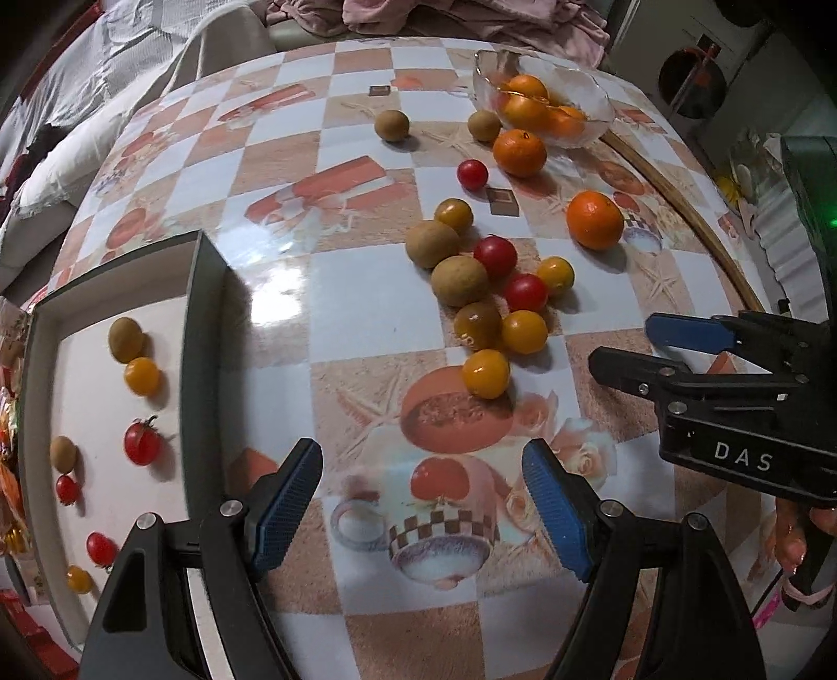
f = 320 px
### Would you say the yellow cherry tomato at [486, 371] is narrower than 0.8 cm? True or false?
false

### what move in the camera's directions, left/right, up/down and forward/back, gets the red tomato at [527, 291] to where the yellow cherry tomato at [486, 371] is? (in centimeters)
2.3 cm to the left, 3.8 cm down, 1.2 cm back

